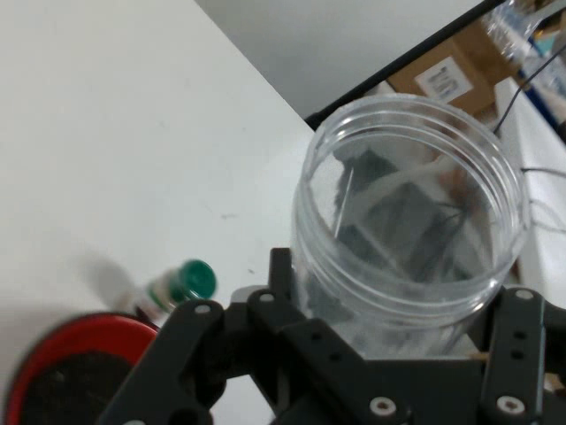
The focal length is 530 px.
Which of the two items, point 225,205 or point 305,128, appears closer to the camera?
point 225,205

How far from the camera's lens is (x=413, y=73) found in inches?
52.18

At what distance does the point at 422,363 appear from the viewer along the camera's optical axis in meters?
0.119

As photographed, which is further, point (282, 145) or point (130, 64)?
point (282, 145)

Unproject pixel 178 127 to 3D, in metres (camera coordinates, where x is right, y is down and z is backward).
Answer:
(-0.125, -0.100, -0.636)

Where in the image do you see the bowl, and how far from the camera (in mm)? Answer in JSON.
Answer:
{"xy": [62, 372], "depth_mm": 417}

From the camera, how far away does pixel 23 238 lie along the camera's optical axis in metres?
0.457

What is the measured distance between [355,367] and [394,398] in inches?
0.46

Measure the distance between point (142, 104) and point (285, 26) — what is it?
23.93 inches

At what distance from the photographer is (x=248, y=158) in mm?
706

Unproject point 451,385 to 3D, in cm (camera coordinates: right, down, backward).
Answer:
(3.4, 3.6, -11.1)

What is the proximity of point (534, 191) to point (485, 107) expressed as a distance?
0.523 m

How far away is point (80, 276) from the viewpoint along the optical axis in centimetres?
48.0

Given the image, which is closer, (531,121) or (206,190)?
(206,190)

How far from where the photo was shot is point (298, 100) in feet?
4.087

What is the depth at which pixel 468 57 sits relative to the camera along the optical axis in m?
1.253

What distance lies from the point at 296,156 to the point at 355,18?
441mm

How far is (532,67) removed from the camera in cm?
130.2
